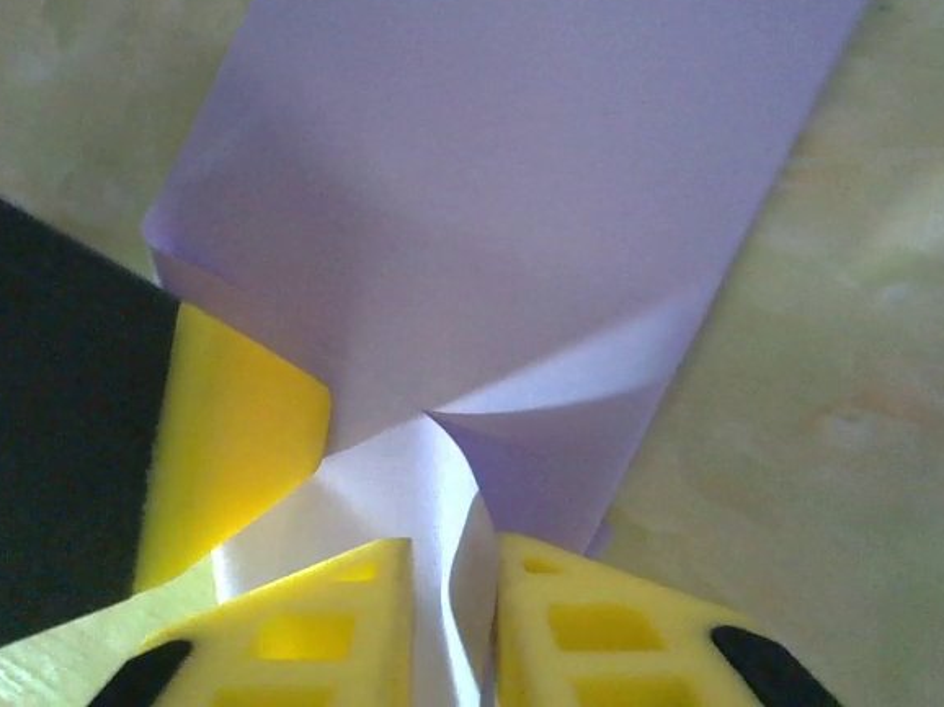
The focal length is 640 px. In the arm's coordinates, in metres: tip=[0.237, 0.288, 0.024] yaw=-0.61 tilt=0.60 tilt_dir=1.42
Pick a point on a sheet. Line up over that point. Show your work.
Sheet: pixel (531, 170)
Going straight down, the gripper lands at: (463, 551)
Gap right in the picture ~ 0.014 m
Gap up in the picture ~ 0.061 m
Picture right, in the arm's axes = (cos(yaw), sin(yaw)) = (cos(-0.61), sin(-0.61)) = (0.820, -0.573)
Picture up, in the arm's axes = (-sin(yaw), cos(yaw)) = (0.573, 0.820)
Move = gap right * picture right + gap up * picture up = 0.014 * (0.820, -0.573) + 0.061 * (0.573, 0.820) = (0.046, 0.042) m
New position = tip + move = (0.237, 0.288) + (0.046, 0.042) = (0.283, 0.330) m
Length of the move = sqrt(0.046**2 + 0.042**2) = 0.062 m
Already lined up (within 0.02 m)? 0.062 >= 0.02, so no
